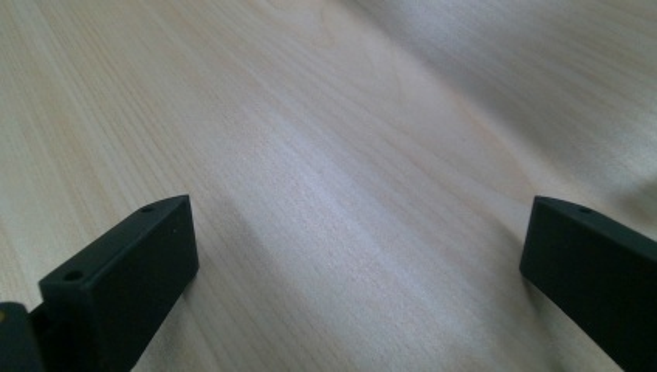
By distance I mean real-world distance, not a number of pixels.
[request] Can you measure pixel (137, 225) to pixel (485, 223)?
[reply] 116 millimeters
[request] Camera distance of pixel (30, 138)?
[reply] 147 millimeters
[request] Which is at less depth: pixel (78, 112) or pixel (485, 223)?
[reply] pixel (485, 223)
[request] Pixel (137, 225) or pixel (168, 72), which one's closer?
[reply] pixel (137, 225)
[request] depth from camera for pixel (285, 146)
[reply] 145 millimeters
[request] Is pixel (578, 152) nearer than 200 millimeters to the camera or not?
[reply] yes
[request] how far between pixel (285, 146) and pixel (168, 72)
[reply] 76 millimeters
